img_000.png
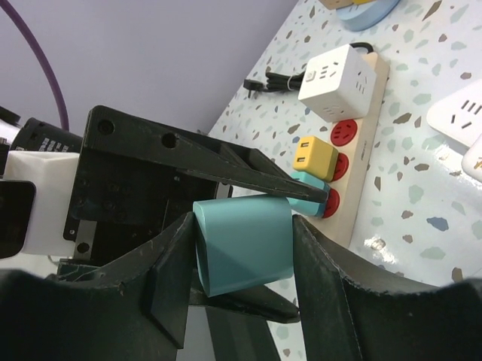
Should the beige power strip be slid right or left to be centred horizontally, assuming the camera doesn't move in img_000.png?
left
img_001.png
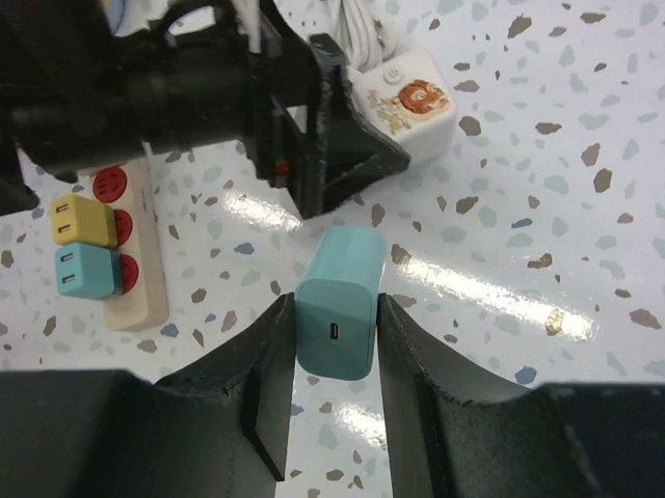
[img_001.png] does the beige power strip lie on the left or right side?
left
